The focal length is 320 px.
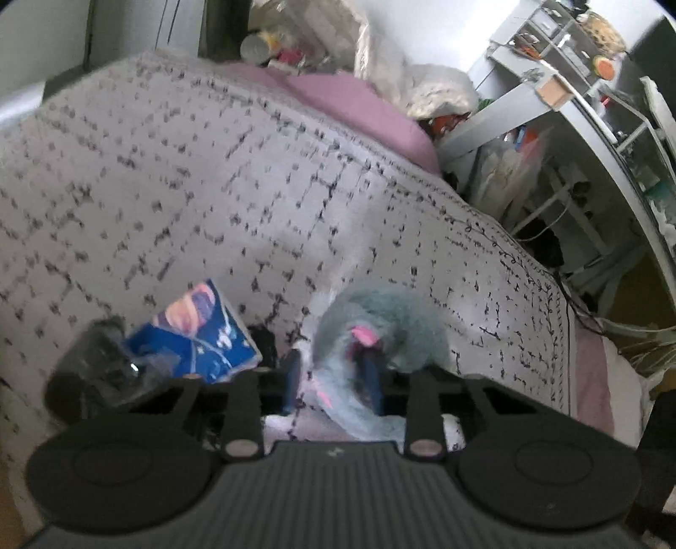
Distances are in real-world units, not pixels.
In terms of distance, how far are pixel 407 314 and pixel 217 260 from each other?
134 millimetres

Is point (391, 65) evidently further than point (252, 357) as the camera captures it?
Yes

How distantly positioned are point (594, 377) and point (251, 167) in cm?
56.0

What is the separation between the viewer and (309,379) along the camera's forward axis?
19.5 cm

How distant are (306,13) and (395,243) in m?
0.45

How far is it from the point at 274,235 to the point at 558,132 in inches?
28.38

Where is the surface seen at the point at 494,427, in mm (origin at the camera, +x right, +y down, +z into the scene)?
(37, 34, 61)

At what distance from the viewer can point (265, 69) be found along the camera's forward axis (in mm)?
398

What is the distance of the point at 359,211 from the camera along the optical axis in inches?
11.38

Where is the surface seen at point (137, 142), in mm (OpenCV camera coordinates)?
(-173, -122, 217)

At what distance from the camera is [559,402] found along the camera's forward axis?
11.72 inches

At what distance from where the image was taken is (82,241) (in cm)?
16.8

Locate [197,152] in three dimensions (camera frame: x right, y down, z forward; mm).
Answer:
(-119, -113, 239)

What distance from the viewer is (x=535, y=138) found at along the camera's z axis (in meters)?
0.55

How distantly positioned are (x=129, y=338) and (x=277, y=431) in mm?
98

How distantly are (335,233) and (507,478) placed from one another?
0.768 feet

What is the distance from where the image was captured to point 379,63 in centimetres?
44.6

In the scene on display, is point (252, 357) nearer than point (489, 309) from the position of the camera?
Yes

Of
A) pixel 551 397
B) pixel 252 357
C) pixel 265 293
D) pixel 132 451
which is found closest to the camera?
pixel 132 451

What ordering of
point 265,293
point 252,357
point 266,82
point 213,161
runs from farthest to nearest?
point 266,82
point 213,161
point 265,293
point 252,357

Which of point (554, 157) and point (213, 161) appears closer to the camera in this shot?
point (213, 161)

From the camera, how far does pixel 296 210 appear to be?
25.5 centimetres

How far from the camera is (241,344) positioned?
5.83 inches
